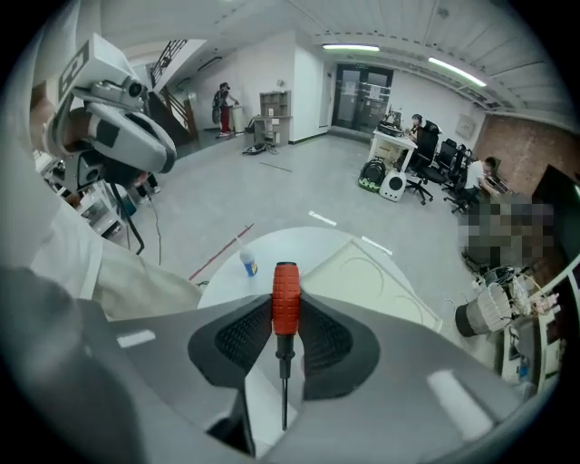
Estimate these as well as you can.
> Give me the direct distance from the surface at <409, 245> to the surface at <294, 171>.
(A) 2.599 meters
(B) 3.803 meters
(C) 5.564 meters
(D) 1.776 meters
D
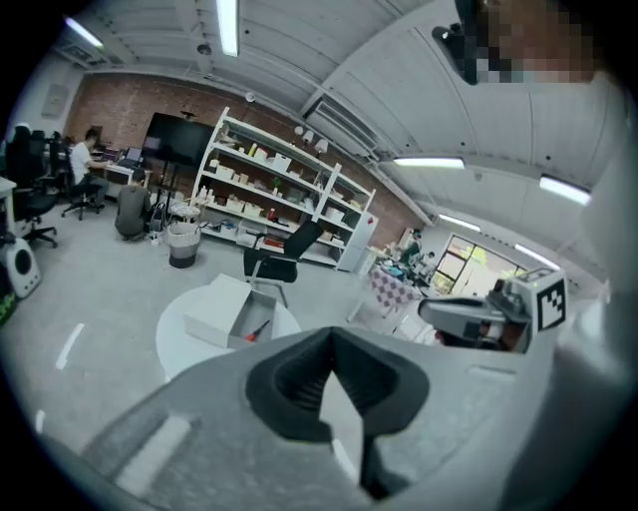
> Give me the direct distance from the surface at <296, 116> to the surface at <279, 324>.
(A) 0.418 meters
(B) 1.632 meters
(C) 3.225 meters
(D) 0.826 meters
C
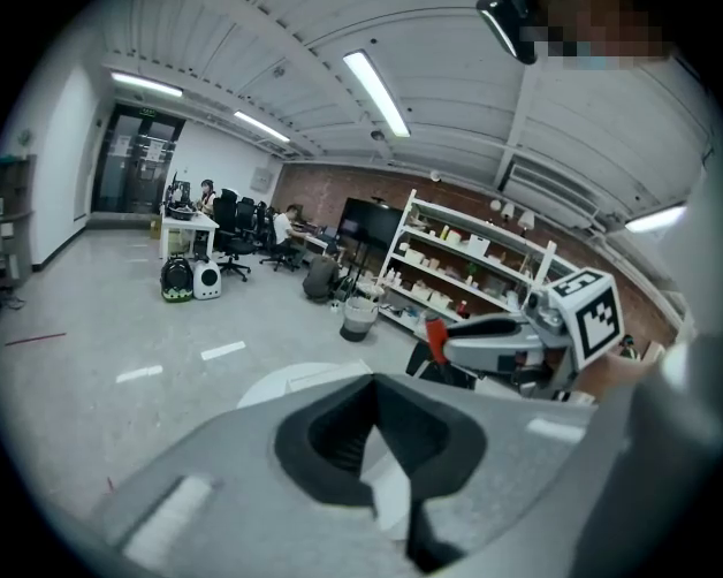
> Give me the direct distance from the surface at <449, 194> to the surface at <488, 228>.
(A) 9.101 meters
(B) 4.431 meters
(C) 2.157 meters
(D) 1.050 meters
D
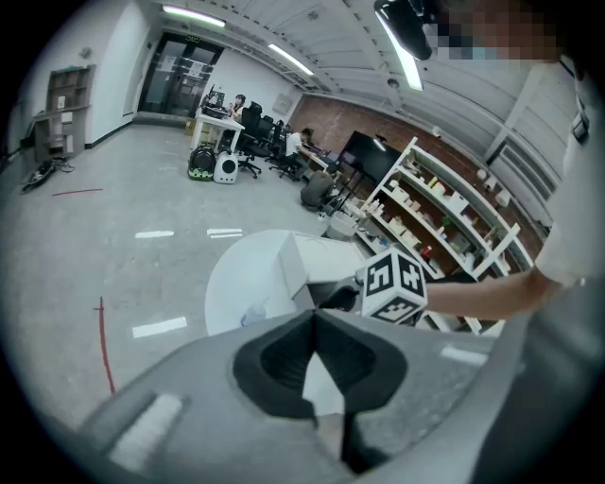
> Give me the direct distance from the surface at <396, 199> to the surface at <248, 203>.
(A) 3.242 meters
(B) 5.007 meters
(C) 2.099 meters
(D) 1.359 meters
C
